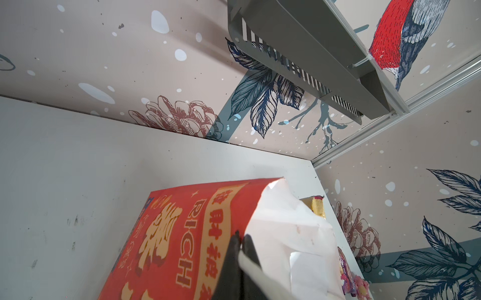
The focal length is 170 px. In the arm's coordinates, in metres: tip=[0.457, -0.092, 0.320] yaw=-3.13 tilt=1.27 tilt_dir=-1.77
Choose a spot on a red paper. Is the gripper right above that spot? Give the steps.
Red paper: pixel (182, 233)
Where the gripper would land: (133, 291)
Offset right in the image: about -0.016 m (as if seen from straight overhead; perspective puts the point's pixel right of the landing spot)
Offset up in the image: about 0.016 m
Image right, in the arm's axes = (cos(yaw), sin(yaw)) = (cos(-3.13), sin(-3.13)) = (-1.000, -0.012)
Image up, in the arm's axes = (-sin(yaw), cos(yaw)) = (0.012, -1.000)
Move = offset right * image right + offset up * image up = -0.016 * (-1.000, -0.012) + 0.016 * (0.012, -1.000) = (0.016, -0.016) m
Goal = tip + move = (0.457, -0.092) + (0.016, -0.016) = (0.473, -0.108) m
Length of the move = sqrt(0.016^2 + (-0.016)^2) = 0.023 m
Lined up (within 0.02 m)? 0.023 >= 0.02, so no
